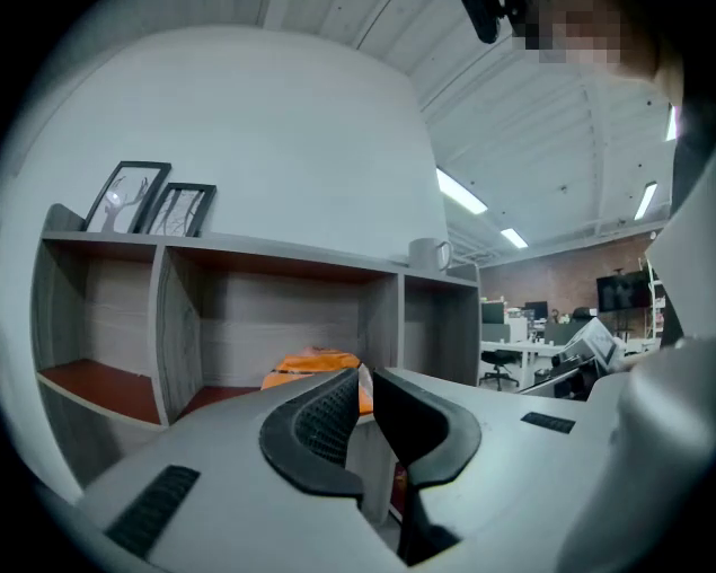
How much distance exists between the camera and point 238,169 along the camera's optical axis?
27.5 cm

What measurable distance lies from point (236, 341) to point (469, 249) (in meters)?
4.783

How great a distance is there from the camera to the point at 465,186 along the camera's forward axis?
1.478 metres

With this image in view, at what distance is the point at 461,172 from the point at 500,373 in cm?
295.3

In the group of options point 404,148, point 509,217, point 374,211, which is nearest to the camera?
point 374,211

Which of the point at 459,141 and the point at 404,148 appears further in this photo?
the point at 459,141

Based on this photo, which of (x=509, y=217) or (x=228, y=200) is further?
(x=509, y=217)

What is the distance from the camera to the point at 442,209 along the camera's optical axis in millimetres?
553

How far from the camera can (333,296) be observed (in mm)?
339

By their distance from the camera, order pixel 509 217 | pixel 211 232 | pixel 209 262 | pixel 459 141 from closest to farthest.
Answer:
pixel 209 262, pixel 211 232, pixel 459 141, pixel 509 217

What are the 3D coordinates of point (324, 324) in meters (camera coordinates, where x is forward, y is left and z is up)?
(0.324, 0.066, -0.074)

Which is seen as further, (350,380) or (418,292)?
(418,292)

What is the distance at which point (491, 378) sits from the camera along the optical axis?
7.009 feet

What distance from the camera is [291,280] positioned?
1.003ft

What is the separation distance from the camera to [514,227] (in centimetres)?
260.7

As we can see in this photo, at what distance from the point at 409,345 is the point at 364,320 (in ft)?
0.541

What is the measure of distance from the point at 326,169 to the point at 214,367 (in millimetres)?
475

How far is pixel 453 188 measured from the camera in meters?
1.486

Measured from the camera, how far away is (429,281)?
0.304 meters

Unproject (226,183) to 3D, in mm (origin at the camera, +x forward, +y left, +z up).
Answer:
(263, 265, 207)

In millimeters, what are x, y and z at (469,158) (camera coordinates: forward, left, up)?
(1459, -1263, 1463)

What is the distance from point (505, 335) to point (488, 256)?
2.994 m

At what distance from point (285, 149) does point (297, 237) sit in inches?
9.23
